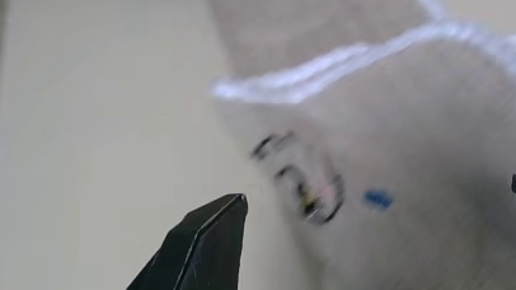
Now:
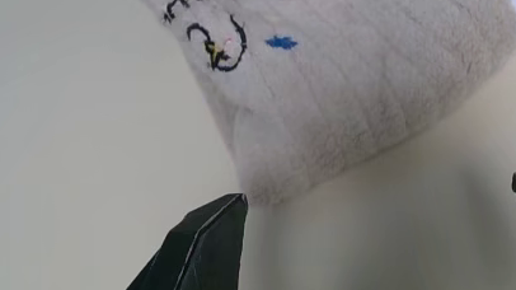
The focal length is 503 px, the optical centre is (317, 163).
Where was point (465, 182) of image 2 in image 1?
out of view
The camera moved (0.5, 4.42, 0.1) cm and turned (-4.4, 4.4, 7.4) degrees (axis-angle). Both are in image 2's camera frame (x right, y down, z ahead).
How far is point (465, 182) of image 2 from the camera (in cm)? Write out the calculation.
In image 1: out of view, so can't triangulate
Depth by eye ≈ 17.4 cm
